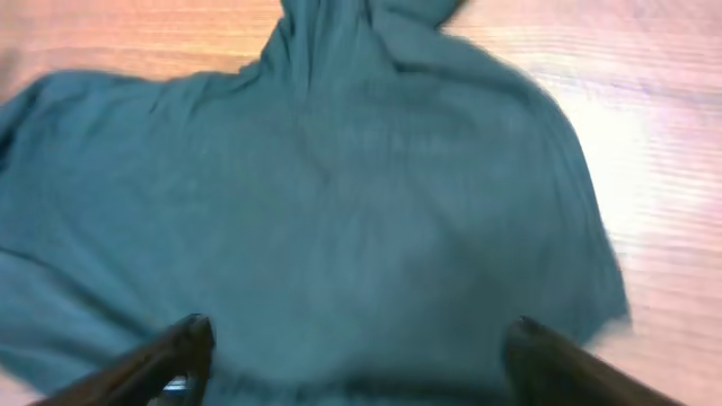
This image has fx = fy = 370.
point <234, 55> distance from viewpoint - 344 mm
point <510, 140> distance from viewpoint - 251 mm
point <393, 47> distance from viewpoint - 288 mm
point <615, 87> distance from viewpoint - 231 mm
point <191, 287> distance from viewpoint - 335 mm
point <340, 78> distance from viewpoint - 302 mm
